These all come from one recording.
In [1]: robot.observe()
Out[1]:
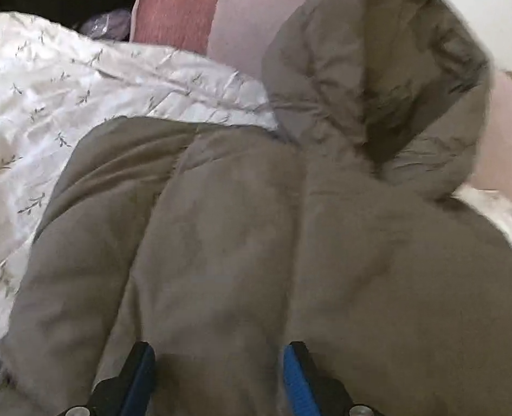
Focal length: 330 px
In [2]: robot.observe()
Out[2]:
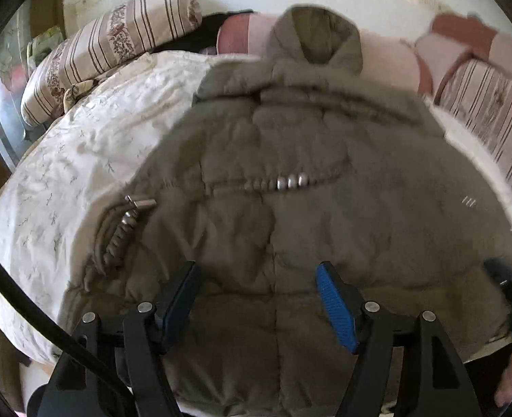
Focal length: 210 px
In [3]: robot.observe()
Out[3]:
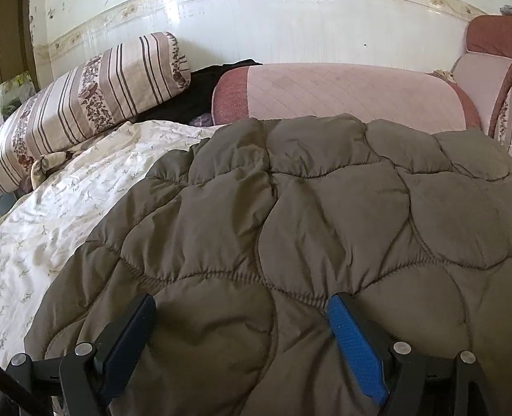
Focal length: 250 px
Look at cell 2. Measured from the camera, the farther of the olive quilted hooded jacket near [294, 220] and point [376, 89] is point [376, 89].
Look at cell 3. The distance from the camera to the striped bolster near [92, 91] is 52 cm.
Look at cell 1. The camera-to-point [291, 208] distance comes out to 17 cm.
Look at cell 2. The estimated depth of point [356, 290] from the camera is 8 cm.
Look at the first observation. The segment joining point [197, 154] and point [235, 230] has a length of 6 cm.
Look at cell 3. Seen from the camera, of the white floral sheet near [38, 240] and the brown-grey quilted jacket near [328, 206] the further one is the white floral sheet.
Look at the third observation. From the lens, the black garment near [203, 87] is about 68 cm away.
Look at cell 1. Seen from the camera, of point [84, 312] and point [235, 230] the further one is point [235, 230].
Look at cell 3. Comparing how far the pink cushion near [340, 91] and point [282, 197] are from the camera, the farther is the pink cushion near [340, 91].
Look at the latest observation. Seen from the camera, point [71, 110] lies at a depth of 52 cm.
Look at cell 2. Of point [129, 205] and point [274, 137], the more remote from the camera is point [274, 137].
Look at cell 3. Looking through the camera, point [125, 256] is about 14 cm away.
